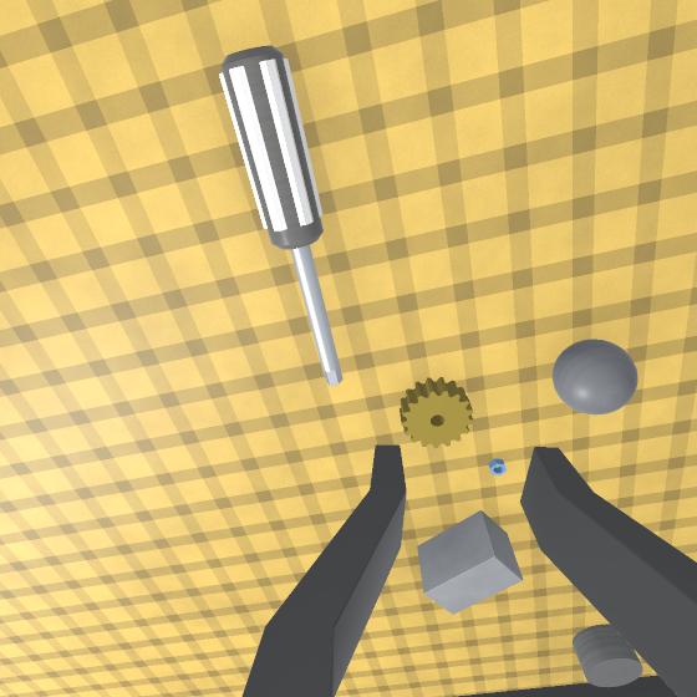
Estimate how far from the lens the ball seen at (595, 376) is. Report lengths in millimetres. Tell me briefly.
225 mm, roughly.

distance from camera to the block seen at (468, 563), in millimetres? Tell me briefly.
About 298 mm from the camera.

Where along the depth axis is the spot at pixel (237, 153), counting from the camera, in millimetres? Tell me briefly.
It's roughly 210 mm from the lens.

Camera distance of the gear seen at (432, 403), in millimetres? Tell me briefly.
It's about 259 mm away.

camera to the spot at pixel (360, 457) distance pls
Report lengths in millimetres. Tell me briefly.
I'd estimate 298 mm.

